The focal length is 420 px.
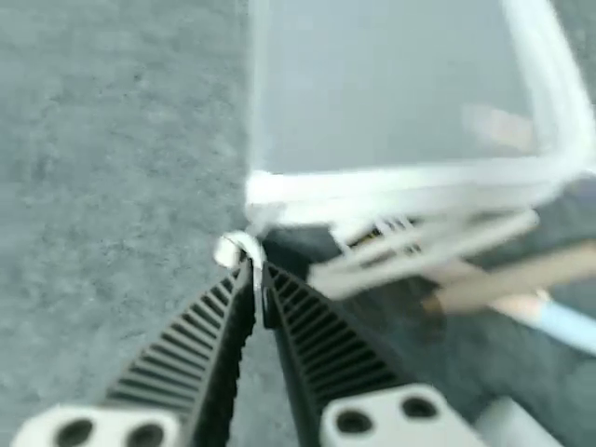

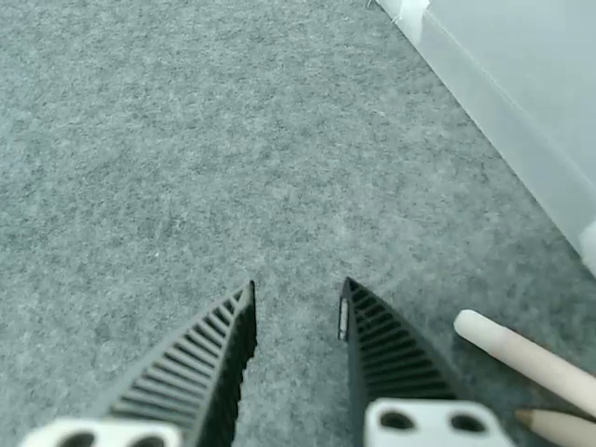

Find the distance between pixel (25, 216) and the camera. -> 22.3 centimetres
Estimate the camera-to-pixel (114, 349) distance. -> 18.4 centimetres
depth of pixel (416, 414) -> 7.0 centimetres
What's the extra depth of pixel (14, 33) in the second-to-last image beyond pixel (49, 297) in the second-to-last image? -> 3.7 centimetres
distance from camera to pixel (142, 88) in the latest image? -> 24.8 centimetres
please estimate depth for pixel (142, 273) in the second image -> 19.7 centimetres
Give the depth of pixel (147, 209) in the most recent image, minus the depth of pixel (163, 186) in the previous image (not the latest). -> 4.1 centimetres
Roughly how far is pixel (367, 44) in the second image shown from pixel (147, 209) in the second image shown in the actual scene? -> 15.9 centimetres
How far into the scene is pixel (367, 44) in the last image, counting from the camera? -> 25.1 centimetres
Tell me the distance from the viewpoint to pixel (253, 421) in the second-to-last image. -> 14.4 centimetres
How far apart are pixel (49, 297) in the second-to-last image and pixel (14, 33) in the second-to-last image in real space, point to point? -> 13.1 centimetres
